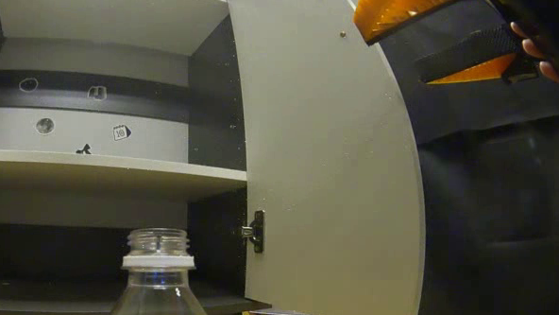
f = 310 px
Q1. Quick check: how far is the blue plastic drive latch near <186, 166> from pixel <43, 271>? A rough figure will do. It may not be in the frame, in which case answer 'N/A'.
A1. N/A

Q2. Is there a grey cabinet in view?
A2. Yes

